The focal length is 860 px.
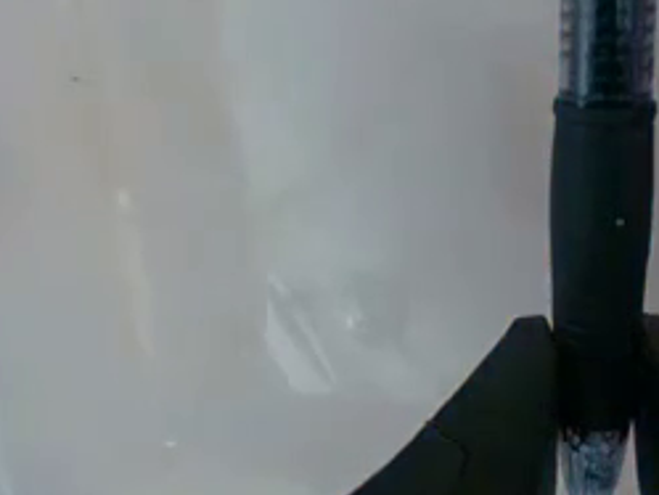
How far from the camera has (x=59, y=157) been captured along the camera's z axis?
0.543 ft

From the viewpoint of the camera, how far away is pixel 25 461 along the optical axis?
204 millimetres

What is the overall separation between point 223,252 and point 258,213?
0.011 metres

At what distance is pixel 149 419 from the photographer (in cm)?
17.8

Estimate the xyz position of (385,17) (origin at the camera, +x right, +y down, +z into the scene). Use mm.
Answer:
(8, -33, 121)

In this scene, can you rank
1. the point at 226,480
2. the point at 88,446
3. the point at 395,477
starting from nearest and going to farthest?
the point at 395,477 → the point at 226,480 → the point at 88,446

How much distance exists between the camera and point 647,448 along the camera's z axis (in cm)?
9.0

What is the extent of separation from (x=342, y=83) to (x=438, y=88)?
1.6 centimetres

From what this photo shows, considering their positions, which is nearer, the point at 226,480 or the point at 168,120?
the point at 168,120

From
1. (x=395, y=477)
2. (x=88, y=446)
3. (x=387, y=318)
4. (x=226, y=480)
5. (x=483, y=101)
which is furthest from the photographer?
(x=88, y=446)

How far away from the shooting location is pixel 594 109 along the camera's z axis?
0.081m

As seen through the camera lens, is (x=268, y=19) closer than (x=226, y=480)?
Yes

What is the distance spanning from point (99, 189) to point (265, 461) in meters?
0.058

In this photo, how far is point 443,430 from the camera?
74 mm

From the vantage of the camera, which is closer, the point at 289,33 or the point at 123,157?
the point at 289,33

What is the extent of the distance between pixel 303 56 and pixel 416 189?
0.086 ft

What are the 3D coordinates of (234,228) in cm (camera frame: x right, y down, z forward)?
(-1.5, -0.3, 14.8)

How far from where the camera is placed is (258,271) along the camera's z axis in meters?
0.149

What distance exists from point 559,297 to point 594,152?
0.056 feet

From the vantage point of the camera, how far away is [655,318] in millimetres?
99

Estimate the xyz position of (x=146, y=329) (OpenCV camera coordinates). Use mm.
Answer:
(-33, 15, 169)

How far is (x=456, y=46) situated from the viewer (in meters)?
0.117

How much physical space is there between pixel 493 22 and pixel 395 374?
2.35 inches
